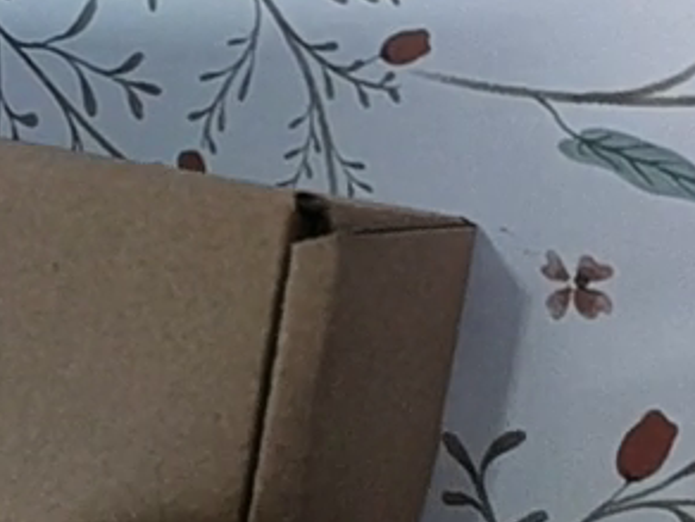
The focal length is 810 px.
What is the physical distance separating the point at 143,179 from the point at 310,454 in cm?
3.4

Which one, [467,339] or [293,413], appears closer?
[293,413]

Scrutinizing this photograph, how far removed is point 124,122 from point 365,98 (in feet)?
0.163

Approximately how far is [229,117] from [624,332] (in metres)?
0.075

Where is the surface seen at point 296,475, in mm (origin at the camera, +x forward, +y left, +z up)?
(80, 5, -22)

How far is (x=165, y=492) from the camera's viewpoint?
0.274 ft

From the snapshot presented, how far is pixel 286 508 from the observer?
80 millimetres

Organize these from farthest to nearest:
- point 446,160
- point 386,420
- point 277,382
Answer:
point 446,160
point 386,420
point 277,382

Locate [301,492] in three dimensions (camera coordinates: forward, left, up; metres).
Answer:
(0.081, 0.004, -0.024)

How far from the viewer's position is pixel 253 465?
3.11 inches

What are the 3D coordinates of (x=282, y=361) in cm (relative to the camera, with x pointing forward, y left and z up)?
(7.8, 0.6, -1.0)

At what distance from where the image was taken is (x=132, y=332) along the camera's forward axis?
0.085 metres

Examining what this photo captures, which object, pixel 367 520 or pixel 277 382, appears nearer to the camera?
pixel 277 382

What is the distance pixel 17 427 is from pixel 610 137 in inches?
3.50

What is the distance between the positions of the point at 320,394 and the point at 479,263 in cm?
4.9

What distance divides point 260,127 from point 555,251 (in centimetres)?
5.4

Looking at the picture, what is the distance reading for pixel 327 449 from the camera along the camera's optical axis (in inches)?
3.31

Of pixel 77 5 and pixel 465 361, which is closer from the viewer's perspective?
pixel 465 361

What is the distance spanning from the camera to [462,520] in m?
0.124

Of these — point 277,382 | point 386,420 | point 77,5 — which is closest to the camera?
point 277,382

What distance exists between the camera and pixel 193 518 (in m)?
0.082

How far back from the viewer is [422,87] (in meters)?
0.124

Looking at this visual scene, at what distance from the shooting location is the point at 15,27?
161 mm
